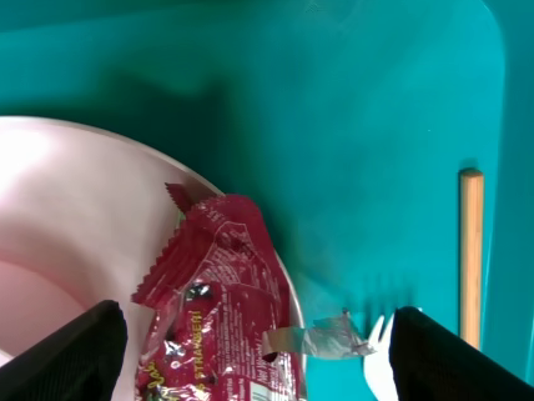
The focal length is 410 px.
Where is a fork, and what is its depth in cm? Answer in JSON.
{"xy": [378, 372], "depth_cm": 17.7}
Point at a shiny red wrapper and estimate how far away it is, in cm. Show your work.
Position in the image: (212, 289)
Edge pixels: (135, 293), (290, 293)
Size in pixels = 290 - 135 = 155 px
True size ~ 4.5 cm
Depth = focal length * true size / size in pixels = 410 * 4.5 / 155 = 11.9 cm
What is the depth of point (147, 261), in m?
0.15
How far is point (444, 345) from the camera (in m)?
0.07
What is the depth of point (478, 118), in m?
0.14
